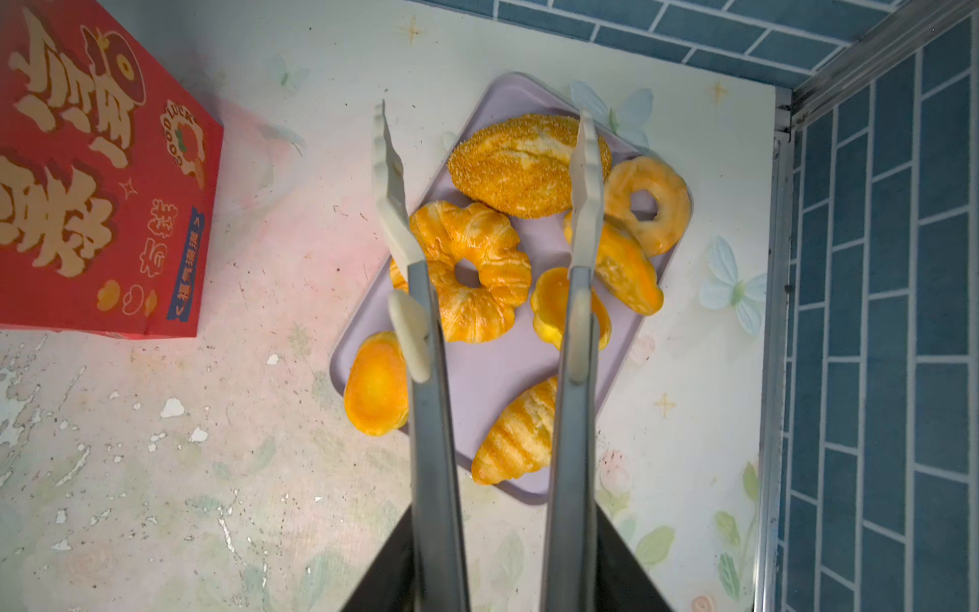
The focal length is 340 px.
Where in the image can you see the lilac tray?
492,371
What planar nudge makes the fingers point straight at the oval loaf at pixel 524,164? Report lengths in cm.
You'd go 3.0 cm right and 6.4 cm up.
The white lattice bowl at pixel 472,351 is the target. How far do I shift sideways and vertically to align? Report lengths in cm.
No white lattice bowl in view, so I can't say.
